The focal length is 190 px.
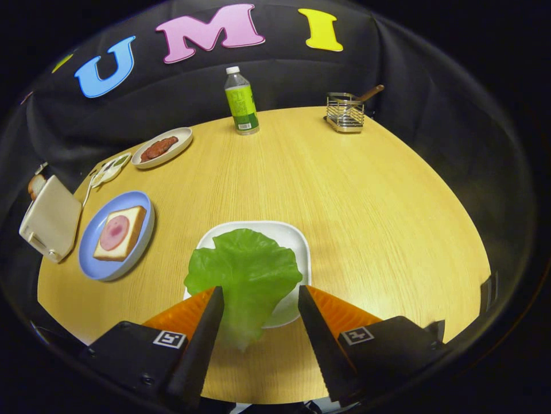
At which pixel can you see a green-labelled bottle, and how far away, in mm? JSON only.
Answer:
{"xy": [241, 101], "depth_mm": 378}

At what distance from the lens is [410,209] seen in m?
0.253

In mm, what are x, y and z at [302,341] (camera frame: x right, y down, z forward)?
(32, 158, 146)

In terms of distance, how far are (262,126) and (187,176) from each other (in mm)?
275

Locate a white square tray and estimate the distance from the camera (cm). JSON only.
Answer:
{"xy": [291, 236], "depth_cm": 23.7}

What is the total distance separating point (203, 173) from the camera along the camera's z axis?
0.361 m

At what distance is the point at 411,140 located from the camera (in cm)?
64.4

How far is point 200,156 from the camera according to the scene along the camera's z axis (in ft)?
1.375

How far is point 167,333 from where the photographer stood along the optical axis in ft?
0.193

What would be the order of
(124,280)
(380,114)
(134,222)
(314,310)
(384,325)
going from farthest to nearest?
1. (380,114)
2. (134,222)
3. (124,280)
4. (314,310)
5. (384,325)

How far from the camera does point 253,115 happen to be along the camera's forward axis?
1.395 ft

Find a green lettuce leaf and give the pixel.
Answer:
[246,274]

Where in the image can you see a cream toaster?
[52, 218]

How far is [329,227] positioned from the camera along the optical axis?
0.246m

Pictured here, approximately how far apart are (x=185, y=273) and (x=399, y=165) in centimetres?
44.7

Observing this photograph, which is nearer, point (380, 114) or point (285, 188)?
point (285, 188)

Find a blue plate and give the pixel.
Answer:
(91, 253)

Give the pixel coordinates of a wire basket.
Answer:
(345, 112)

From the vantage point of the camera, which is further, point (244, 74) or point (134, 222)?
point (244, 74)

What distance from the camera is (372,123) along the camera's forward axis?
0.470 meters

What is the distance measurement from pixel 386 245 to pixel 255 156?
30.8 cm

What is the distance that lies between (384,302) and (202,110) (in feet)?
2.646

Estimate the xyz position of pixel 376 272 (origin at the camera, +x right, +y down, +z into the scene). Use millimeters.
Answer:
(126, 89, 194)
